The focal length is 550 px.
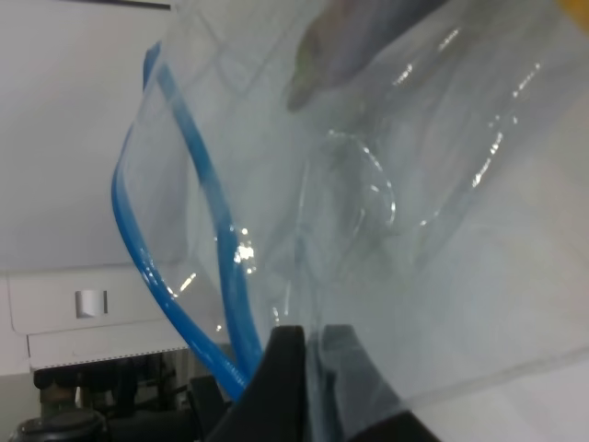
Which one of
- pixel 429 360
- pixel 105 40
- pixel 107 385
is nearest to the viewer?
pixel 429 360

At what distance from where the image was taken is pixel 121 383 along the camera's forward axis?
5.79 m

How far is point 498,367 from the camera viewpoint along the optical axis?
10.31 inches

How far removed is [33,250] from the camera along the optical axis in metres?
0.89

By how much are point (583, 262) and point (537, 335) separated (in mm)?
39

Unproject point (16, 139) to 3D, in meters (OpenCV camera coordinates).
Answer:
(-0.402, -0.124, 0.815)

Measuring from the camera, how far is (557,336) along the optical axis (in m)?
0.23

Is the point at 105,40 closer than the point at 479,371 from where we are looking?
No

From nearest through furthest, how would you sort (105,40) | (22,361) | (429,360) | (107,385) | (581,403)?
(581,403) → (429,360) → (105,40) → (22,361) → (107,385)

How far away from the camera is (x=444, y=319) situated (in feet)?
0.85

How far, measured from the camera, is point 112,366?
5757 millimetres

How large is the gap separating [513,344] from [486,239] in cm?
5.4

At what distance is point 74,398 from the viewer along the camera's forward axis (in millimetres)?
5688

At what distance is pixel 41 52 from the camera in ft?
2.57

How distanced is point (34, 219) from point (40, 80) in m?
0.21

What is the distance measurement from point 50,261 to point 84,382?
5.37 metres

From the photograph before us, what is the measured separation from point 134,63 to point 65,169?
0.19m

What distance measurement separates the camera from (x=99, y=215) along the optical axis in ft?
2.91

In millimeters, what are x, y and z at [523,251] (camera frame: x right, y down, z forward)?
(106, 12, 257)

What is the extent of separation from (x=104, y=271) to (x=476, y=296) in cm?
128.0

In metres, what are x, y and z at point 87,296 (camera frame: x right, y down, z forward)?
(-0.515, 0.182, 1.407)

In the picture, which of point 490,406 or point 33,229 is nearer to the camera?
point 490,406

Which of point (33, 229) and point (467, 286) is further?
point (33, 229)
